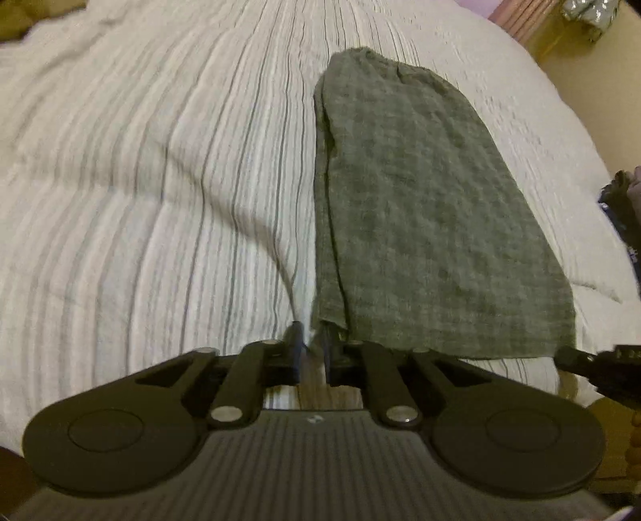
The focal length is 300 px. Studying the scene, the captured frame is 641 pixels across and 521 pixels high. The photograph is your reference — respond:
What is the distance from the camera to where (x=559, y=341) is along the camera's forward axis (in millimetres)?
199

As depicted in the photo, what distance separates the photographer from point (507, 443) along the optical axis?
43 mm

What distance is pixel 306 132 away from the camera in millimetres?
226

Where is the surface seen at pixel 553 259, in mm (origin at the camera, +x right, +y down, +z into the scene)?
(236, 4, 226)

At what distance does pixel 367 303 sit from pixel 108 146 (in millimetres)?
206

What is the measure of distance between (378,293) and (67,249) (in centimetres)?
18.9

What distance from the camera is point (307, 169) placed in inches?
8.23

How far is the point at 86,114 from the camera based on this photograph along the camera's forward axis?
16.8 cm

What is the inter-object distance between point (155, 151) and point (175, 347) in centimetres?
13.1

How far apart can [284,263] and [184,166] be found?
0.094 m

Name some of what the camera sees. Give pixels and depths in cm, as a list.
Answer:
- striped bedspread (140, 180): 16.7 cm
- grey garment (420, 208): 19.7 cm

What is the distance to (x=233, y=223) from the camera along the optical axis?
0.174 meters

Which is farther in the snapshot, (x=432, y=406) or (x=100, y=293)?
(x=100, y=293)

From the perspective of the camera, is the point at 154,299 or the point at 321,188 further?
the point at 321,188

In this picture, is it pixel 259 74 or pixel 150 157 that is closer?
pixel 150 157

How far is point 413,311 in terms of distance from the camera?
0.170 m

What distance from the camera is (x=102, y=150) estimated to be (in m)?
0.164

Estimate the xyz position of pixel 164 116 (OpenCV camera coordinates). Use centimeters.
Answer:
(-11.5, -10.6, 18.9)
